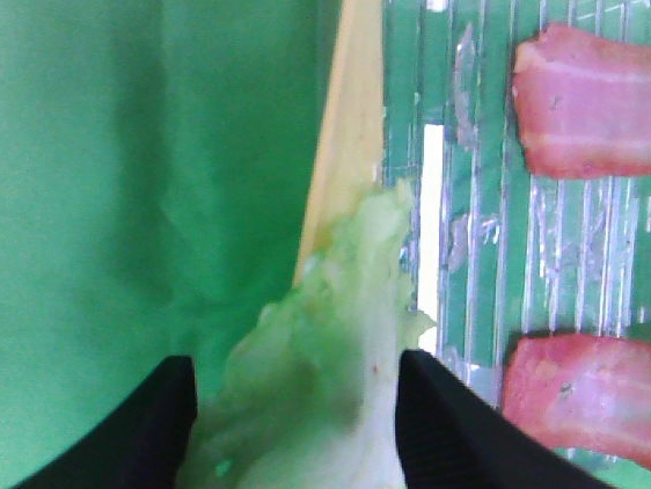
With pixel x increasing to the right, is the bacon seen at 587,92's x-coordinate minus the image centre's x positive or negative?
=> positive
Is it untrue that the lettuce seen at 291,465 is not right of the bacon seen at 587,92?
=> no
